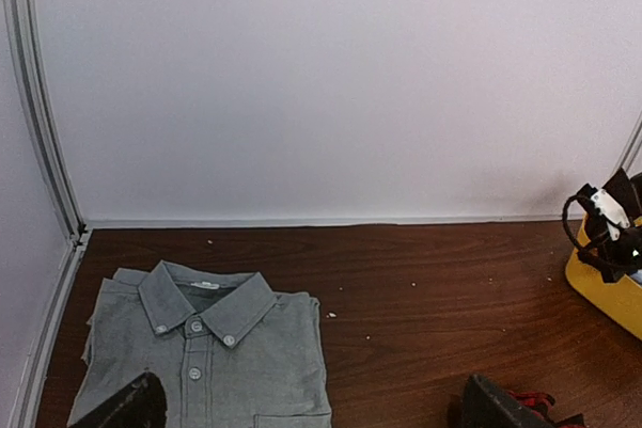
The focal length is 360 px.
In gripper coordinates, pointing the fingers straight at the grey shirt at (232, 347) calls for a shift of 8.4 centimeters left and 18.7 centimeters down.
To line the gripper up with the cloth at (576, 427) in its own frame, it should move 26.8 centimeters right and 21.2 centimeters down.
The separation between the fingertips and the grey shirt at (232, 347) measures 28.7 centimeters.
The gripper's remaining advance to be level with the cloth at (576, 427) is 7.7 centimeters.
